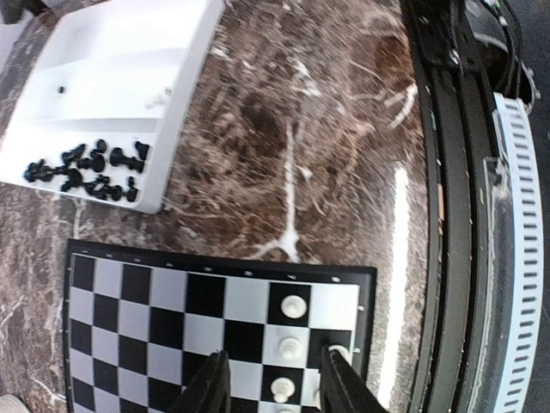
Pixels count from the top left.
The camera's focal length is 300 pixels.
The camera's distance to pixel (100, 232) comes out to two hundred fifty-eight millimetres.
The camera's distance to pixel (265, 188) comes out to two hundred thirty-nine millimetres.
The camera's distance to pixel (407, 35) comes out to two hundred forty-eight millimetres.
